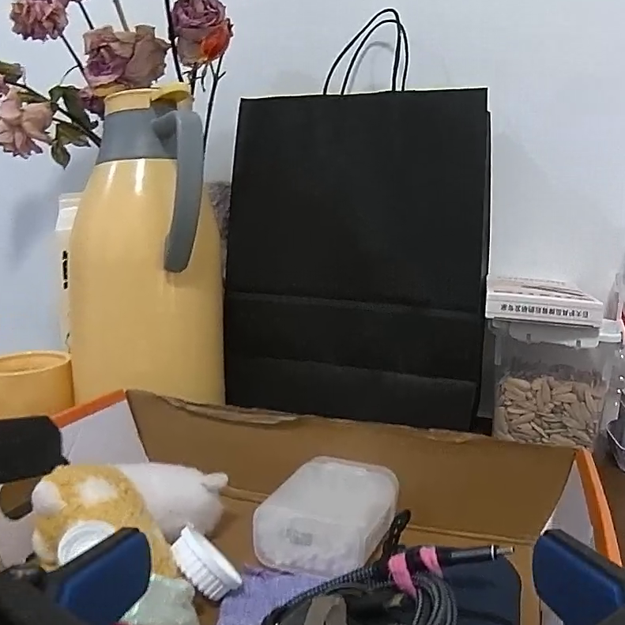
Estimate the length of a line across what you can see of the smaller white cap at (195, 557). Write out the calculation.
Actual size ≈ 3.7 cm
Endpoints: (177, 538), (229, 593)
Apparent size = √((229 - 177)² + (593 - 538)²) = 76 px
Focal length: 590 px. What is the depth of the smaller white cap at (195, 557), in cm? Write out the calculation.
Distance from the camera = focal length · actual size / apparent size = 590 · 3.7 / 76 = 28.7 cm
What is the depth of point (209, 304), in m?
0.480
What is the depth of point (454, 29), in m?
0.541
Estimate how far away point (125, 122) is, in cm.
42.6
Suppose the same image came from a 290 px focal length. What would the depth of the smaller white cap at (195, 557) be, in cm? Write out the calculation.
Distance from the camera = focal length · actual size / apparent size = 290 · 3.7 / 76 = 14.1 cm
